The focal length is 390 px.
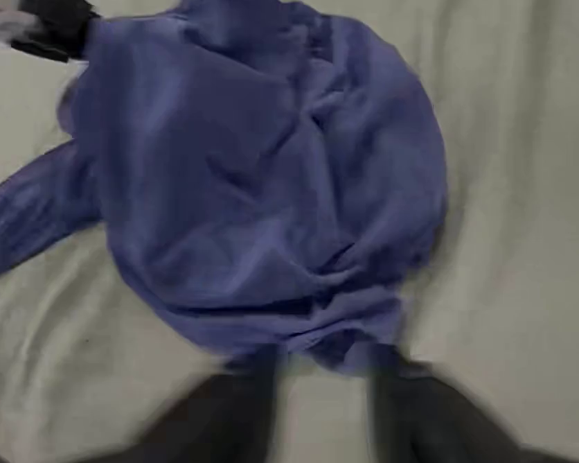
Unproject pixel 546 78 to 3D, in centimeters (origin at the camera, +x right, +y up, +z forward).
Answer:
(15.8, 9.0, 19.4)

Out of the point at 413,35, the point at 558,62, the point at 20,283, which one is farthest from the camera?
the point at 20,283

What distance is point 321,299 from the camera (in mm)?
192

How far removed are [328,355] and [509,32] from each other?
231 mm

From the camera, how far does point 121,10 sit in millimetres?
364

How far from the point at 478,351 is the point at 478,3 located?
0.753 ft

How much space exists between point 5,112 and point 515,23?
1.749ft

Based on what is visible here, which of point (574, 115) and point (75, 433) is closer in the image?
point (574, 115)

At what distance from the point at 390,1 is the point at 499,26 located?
0.271 feet

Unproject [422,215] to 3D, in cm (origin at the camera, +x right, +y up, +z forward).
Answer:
(6.5, 0.7, 18.6)

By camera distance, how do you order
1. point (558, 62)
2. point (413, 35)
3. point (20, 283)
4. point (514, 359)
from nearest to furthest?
point (514, 359) < point (558, 62) < point (413, 35) < point (20, 283)

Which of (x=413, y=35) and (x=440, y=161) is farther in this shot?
(x=413, y=35)

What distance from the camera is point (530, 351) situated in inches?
6.30

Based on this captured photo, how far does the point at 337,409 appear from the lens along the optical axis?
18.3 cm

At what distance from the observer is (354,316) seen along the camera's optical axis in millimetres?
187

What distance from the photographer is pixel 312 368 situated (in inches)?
7.57

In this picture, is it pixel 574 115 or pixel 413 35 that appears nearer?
pixel 574 115

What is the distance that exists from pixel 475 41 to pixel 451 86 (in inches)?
1.69

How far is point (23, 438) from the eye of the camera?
24.2 cm

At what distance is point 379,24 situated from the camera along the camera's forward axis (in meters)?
0.24

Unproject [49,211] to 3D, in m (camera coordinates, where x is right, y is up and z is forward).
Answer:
(-0.191, 0.010, 0.279)

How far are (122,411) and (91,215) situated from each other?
0.14 m

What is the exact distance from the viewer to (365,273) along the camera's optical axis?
0.620 ft
